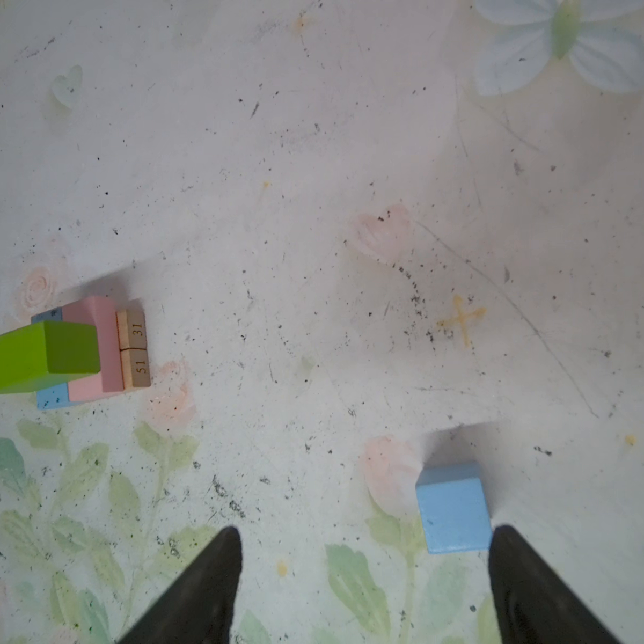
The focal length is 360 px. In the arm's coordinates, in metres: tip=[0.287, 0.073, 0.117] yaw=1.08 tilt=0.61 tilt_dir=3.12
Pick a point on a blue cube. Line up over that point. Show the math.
Blue cube: at (454, 507)
Spot straight below the gripper: (421, 452)
Gap right in the image ≈ 0.019 m
Gap up in the image ≈ -0.016 m
Image right, in the arm's axes = (cos(yaw), sin(yaw)) = (cos(1.08), sin(1.08)) = (0.471, 0.882)
Image up, in the arm's axes = (-sin(yaw), cos(yaw)) = (-0.882, 0.471)
Move = gap right · image right + gap up · image up = 0.019 · (0.471, 0.882) + (-0.016) · (-0.882, 0.471) = (0.023, 0.009) m
Goal = tip + move = (0.287, 0.073) + (0.023, 0.009) = (0.310, 0.082) m
Distance to move = √(0.023² + 0.009²) = 0.025 m
Lined up already (within 0.02 m)? 0.025 ≥ 0.02, so no
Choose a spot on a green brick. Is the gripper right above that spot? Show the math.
Green brick: at (34, 357)
Spot straight below the gripper: (421, 452)
Gap right in the image ≈ -0.204 m
Gap up in the image ≈ 0.049 m
Image right, in the arm's axes = (cos(yaw), sin(yaw)) = (cos(1.08), sin(1.08)) = (0.471, 0.882)
Image up, in the arm's axes = (-sin(yaw), cos(yaw)) = (-0.882, 0.471)
Move = gap right · image right + gap up · image up = -0.204 · (0.471, 0.882) + 0.049 · (-0.882, 0.471) = (-0.139, -0.157) m
Goal = tip + move = (0.287, 0.073) + (-0.139, -0.157) = (0.148, -0.084) m
Distance to move = √((-0.139)² + (-0.157)²) = 0.210 m
Lined up (within 0.02 m)? 0.210 ≥ 0.02, so no
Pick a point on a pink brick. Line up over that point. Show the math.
Pink brick: at (109, 360)
Spot straight below the gripper: (421, 452)
Gap right in the image ≈ -0.196 m
Gap up in the image ≈ 0.049 m
Image right, in the arm's axes = (cos(yaw), sin(yaw)) = (cos(1.08), sin(1.08)) = (0.471, 0.882)
Image up, in the arm's axes = (-sin(yaw), cos(yaw)) = (-0.882, 0.471)
Move = gap right · image right + gap up · image up = -0.196 · (0.471, 0.882) + 0.049 · (-0.882, 0.471) = (-0.136, -0.150) m
Goal = tip + move = (0.287, 0.073) + (-0.136, -0.150) = (0.151, -0.077) m
Distance to move = √((-0.136)² + (-0.150)²) = 0.202 m
Lined up already (within 0.02 m)? 0.202 ≥ 0.02, so no
